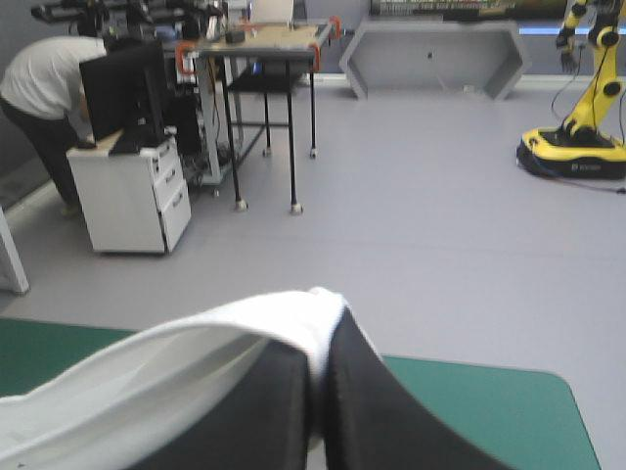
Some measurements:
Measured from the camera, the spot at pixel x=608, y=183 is 3.3 m away.
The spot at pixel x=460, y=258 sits 2.5 m from the camera.
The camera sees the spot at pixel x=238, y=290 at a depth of 2.3 m.
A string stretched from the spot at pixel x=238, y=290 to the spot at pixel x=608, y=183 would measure 2.6 m.
